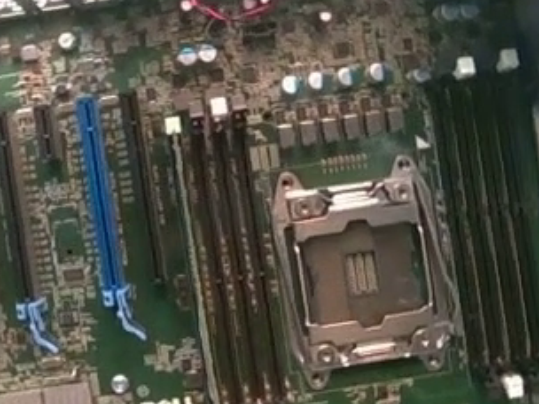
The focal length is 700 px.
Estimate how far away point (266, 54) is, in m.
0.33
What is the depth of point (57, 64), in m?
0.34
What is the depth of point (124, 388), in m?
0.33
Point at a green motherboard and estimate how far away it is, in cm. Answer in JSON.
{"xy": [142, 156], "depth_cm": 32.5}
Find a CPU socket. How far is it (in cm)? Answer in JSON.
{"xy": [371, 302], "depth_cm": 32.9}
